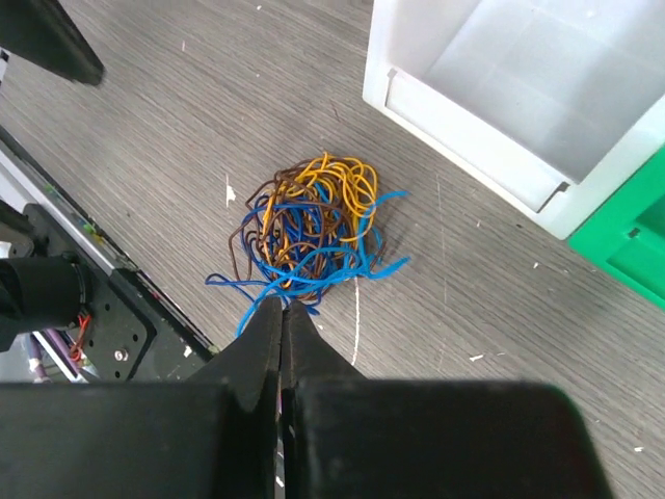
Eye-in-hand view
depth check: the point at column 31, row 368 vs the point at column 521, row 93, which is farther -> point at column 31, row 368
Can you see whether the point at column 544, row 31 or the point at column 106, row 299 is farther from the camera? -> point at column 106, row 299
depth from camera for the point at column 348, row 282
Measure in inches. -> 11.0
How much distance separates the camera from the point at column 316, row 20? Measure in inches. -> 11.2
Range to the point at column 408, row 169? Measure in inches. -> 10.3
Using depth, how far is the point at column 521, row 93 from the point at column 31, row 368? Measure in inches. -> 18.6
